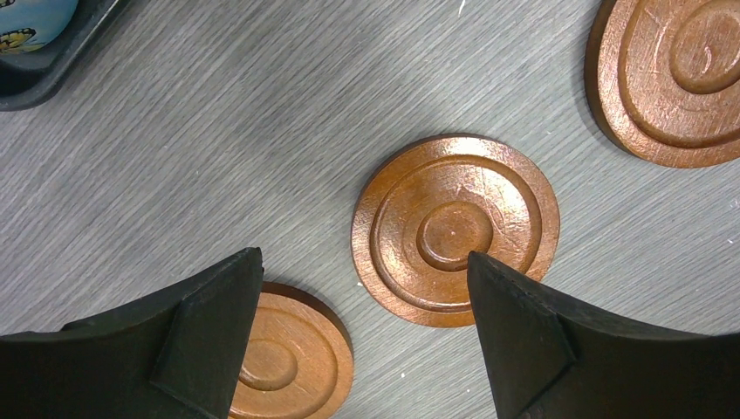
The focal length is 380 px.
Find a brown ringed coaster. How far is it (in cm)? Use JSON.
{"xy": [458, 196], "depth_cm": 19.2}
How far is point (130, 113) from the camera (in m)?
0.183
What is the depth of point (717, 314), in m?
0.227
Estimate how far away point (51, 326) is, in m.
0.228
